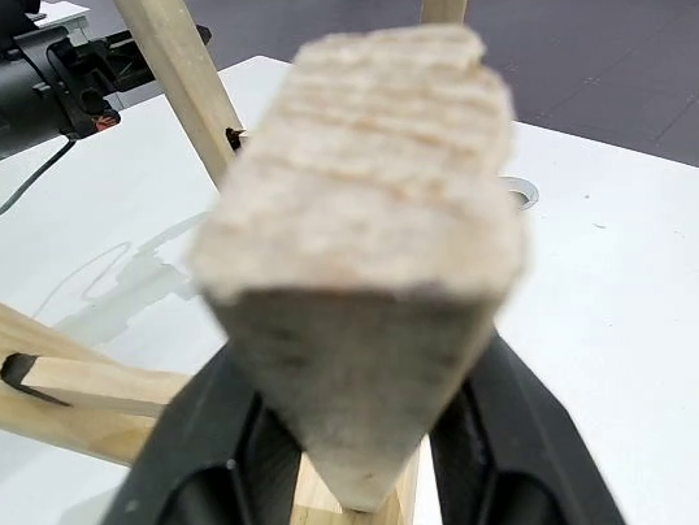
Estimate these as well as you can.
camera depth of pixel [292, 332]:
0.062 meters
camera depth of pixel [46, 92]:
0.263 meters
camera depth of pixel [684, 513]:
0.184 meters
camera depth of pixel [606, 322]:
0.265 meters
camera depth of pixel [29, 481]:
0.262 meters
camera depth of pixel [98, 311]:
0.368 meters
